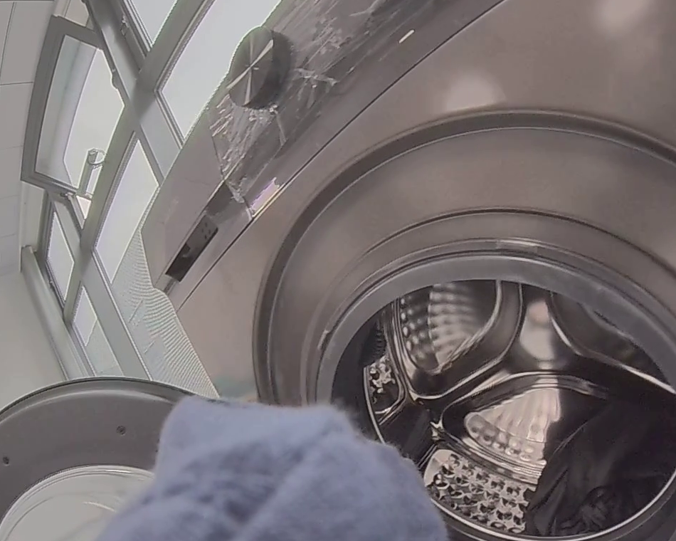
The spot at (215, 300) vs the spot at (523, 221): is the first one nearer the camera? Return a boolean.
False
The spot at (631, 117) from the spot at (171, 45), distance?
roughly 1805mm
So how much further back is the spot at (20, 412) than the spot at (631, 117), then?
It's 124mm farther away.
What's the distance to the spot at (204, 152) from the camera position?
Maybe 321mm.
